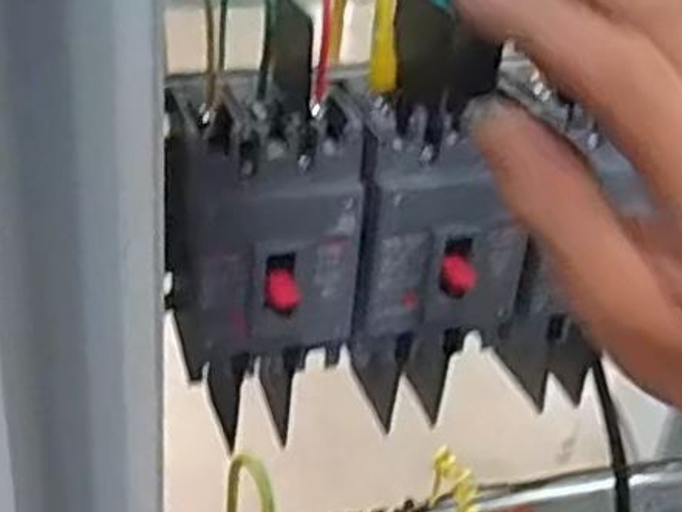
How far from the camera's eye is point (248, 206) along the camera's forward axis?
0.402 metres

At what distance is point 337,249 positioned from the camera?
423 millimetres

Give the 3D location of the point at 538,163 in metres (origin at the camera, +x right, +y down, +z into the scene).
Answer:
(0.055, -0.026, 0.275)

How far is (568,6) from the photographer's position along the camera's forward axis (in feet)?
0.815

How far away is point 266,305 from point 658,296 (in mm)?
190

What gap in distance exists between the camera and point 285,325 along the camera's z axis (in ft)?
1.430

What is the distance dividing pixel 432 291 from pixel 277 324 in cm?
7.2

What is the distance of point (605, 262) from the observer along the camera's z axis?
10.90 inches

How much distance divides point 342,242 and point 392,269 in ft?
0.097

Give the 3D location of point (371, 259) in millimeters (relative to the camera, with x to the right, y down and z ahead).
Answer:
(13, 1, 432)

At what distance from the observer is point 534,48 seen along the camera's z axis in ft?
0.826

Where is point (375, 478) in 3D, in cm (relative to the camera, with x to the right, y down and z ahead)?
(2.7, 19.4, 87.7)

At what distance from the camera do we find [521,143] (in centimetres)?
27.5

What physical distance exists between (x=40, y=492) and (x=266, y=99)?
0.733 feet

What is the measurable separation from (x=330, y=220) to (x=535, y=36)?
178 millimetres

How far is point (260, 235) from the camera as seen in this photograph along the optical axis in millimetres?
406

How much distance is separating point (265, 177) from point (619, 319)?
17.2 centimetres

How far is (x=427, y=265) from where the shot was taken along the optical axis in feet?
1.441
